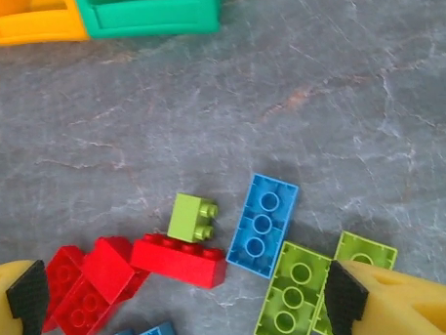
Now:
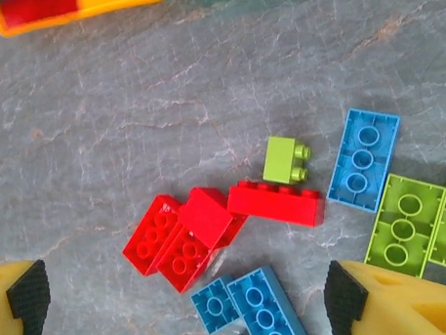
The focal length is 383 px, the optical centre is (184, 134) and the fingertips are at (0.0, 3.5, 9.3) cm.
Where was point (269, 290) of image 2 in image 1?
out of view
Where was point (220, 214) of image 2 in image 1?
[122, 268]
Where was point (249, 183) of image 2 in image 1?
[155, 237]
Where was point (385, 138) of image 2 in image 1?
[284, 205]
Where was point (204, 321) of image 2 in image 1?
out of view
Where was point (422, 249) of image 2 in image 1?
[308, 318]
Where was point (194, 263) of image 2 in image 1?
[94, 316]
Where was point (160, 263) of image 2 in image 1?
[59, 314]
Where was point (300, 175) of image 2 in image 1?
[203, 234]
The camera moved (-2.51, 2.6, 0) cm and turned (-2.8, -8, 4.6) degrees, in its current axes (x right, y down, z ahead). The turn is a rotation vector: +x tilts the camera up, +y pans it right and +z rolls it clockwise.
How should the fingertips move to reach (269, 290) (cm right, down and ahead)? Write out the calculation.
Same point in image 1: out of view, so can't triangulate
Estimated depth ≈ 27.4 cm
Right of the camera = (x - centre x) × depth / focal length = (269 - 184) × 27.4 / 383 = 6.1 cm
Down from the camera = (y - centre y) × depth / focal length = (290 - 134) × 27.4 / 383 = 11.2 cm
From the fingertips = (right, down, depth) - fingertips = (6.1, 11.2, 27.4) - (0.0, 3.5, 9.3) = (6.1, 7.7, 18.1) cm
Is that point where the fingertips would close? no
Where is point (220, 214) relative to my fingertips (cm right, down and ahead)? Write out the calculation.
Same point in image 1: (122, 268)
Lens distortion: small
With the camera's turn undone = (122, 268) rotated by (2.8, 8, -4.6) degrees = (186, 248)
Parallax in x = 186 - 220 = -34 px
Pixels from centre = 186 - 184 = 2 px
Depth = (focal length × move right - pixels from centre × move ahead) / parallax = (383 × (-2.51) - 2 × 0) / (-34) = (-961.33 - 0) / (-34) = -961.33 / (-34) = 28.3 cm
Right of the camera = (x - centre x) × depth / focal length = (220 - 184) × 28.3 / 383 = 2.7 cm
Down from the camera = (y - centre y) × depth / focal length = (214 - 134) × 28.3 / 383 = 5.9 cm
From the fingertips = (right, down, depth) - fingertips = (2.7, 5.9, 28.3) - (0.0, 3.5, 9.3) = (2.7, 2.4, 19.0) cm
Is that point where the fingertips would close? no
